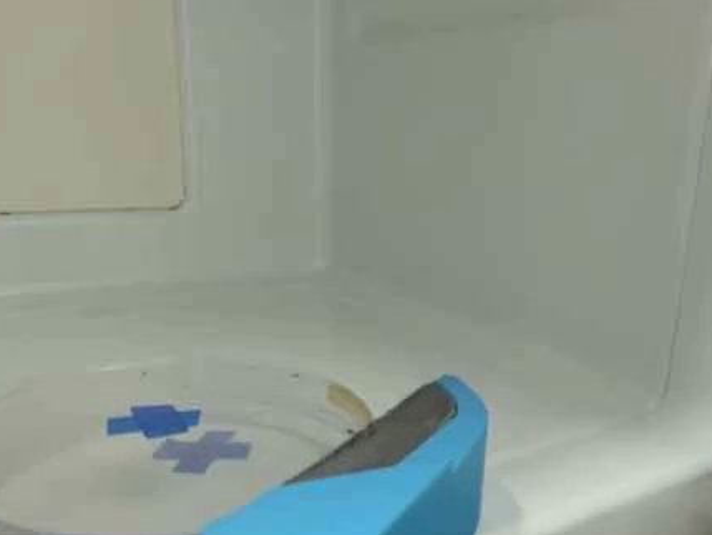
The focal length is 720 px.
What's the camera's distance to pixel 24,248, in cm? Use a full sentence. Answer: From the lens, pixel 24,248 is about 36.1 cm away.
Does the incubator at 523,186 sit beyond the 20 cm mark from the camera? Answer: yes
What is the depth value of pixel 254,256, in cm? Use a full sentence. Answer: Pixel 254,256 lies at roughly 42.2 cm from the camera.
